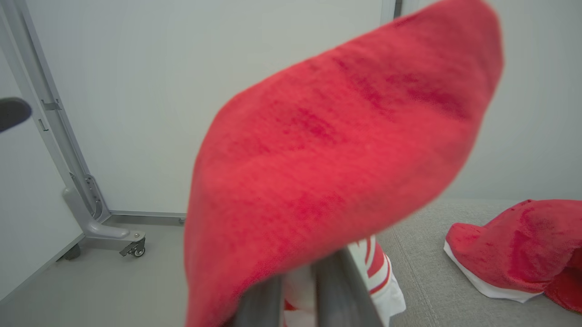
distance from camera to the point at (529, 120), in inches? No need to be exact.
approx. 22 in

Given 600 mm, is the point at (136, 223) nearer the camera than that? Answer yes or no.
no

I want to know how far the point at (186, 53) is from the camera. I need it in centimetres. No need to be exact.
approx. 57 cm

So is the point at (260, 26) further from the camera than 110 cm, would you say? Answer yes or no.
no

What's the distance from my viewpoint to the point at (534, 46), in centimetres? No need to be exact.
approx. 50 cm

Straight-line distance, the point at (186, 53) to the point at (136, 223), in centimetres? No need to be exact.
approx. 66 cm

